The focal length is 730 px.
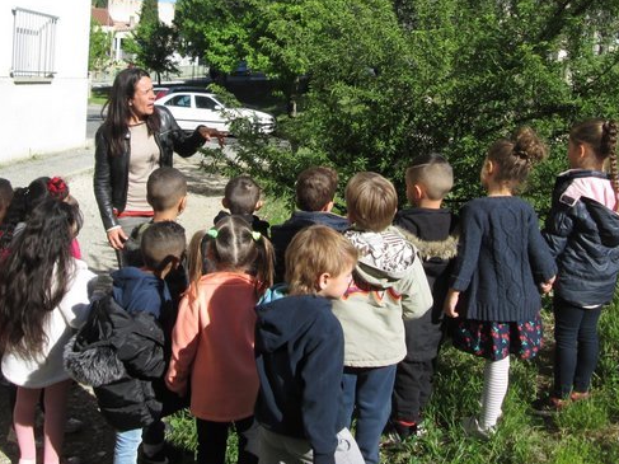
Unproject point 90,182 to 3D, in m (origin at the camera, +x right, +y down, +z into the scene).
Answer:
(-3.58, -0.81, 11.86)

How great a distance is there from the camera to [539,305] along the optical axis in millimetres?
3534

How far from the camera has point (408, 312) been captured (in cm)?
328

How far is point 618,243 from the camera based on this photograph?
365cm

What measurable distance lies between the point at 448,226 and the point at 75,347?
181cm

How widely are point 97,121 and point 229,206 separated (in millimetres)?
24429

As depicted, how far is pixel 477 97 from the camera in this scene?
4.13 metres

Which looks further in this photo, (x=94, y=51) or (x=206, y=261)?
(x=94, y=51)

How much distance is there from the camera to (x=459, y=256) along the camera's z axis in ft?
11.3

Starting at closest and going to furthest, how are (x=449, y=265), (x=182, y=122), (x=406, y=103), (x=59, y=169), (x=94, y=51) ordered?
1. (x=449, y=265)
2. (x=406, y=103)
3. (x=59, y=169)
4. (x=182, y=122)
5. (x=94, y=51)

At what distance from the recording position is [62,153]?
1498 centimetres

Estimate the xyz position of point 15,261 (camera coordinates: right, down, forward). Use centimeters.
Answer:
(-128, 13, 315)

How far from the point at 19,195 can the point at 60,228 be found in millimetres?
843

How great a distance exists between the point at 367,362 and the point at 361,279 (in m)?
0.36

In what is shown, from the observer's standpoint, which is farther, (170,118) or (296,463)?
(170,118)

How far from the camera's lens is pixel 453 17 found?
15.0ft

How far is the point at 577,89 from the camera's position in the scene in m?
4.21

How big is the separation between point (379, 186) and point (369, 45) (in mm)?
1356

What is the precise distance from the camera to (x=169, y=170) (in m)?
3.59

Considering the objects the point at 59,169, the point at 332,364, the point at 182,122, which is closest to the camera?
the point at 332,364

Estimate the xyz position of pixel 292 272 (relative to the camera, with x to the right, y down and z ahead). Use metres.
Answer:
(-0.06, 0.15, 2.70)

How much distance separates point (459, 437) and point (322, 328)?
4.80ft

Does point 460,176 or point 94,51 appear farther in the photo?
point 94,51
